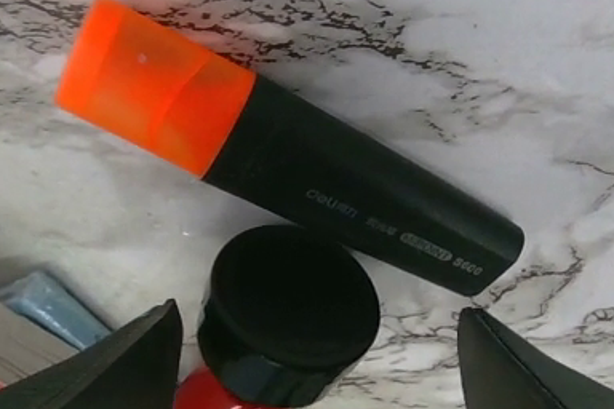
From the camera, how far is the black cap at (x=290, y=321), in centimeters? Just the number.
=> 13.7
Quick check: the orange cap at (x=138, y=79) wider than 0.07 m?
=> No.
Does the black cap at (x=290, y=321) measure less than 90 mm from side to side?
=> Yes.
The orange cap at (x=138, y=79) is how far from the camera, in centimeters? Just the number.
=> 11.7
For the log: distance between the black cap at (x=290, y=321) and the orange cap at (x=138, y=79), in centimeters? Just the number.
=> 5.8
